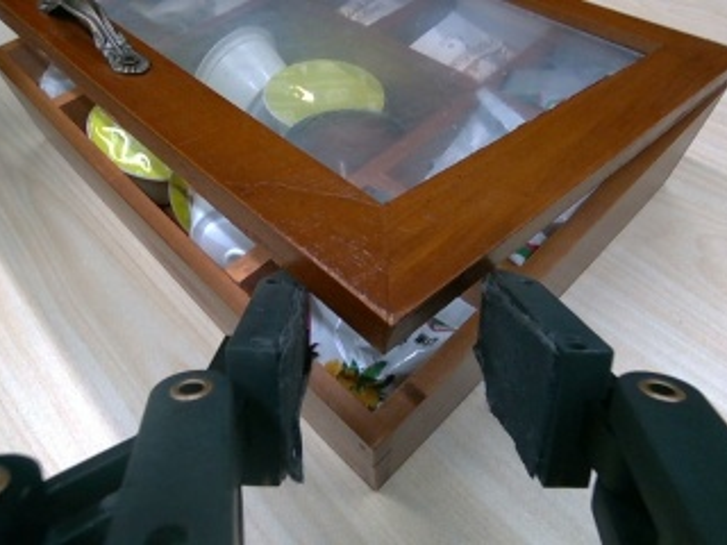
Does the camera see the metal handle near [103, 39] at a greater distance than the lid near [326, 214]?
yes
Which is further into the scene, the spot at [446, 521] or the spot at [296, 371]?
It's the spot at [446, 521].
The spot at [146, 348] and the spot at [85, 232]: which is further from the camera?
That would be the spot at [85, 232].
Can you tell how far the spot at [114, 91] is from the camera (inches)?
5.9 inches or so.
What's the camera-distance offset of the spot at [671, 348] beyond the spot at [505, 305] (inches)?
The spot at [671, 348] is 4.0 inches farther back.
